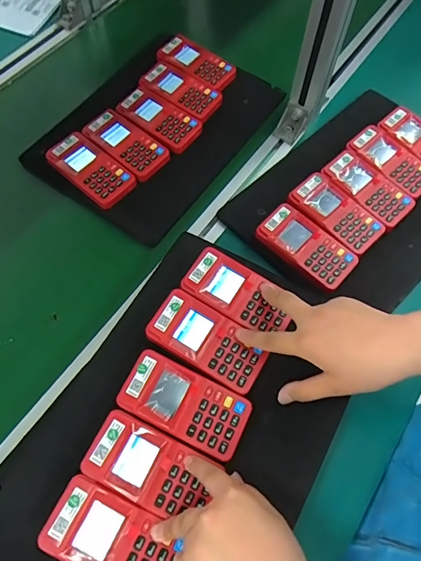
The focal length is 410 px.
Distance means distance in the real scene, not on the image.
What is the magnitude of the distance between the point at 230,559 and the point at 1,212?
78.8 centimetres

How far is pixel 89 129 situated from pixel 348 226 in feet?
1.251

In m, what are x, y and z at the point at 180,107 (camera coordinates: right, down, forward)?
(-0.044, -0.258, 0.605)

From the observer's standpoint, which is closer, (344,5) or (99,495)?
(99,495)

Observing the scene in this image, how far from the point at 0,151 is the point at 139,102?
1.234 feet

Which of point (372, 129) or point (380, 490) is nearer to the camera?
point (380, 490)

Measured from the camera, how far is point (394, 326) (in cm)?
33.5

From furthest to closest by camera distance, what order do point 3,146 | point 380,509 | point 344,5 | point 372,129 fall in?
point 3,146 > point 372,129 > point 344,5 > point 380,509

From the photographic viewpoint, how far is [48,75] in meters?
0.778

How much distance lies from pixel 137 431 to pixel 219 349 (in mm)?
111

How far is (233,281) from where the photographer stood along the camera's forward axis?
1.462 ft

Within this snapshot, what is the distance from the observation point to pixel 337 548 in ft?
1.406

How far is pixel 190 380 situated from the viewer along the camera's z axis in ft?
1.317

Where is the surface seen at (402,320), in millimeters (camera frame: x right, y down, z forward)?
(160, 33, 338)

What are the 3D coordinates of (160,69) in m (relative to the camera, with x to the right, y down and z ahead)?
(-0.078, -0.326, 0.628)

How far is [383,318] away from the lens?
34.5 centimetres

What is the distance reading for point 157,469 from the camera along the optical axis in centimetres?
36.8

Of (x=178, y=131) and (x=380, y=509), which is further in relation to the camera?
(x=178, y=131)

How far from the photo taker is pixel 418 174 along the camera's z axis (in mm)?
550

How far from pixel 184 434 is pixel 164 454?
24 mm

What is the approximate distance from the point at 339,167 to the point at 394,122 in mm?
119

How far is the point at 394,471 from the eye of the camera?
40.4cm

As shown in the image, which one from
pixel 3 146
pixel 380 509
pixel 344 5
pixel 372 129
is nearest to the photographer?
pixel 380 509
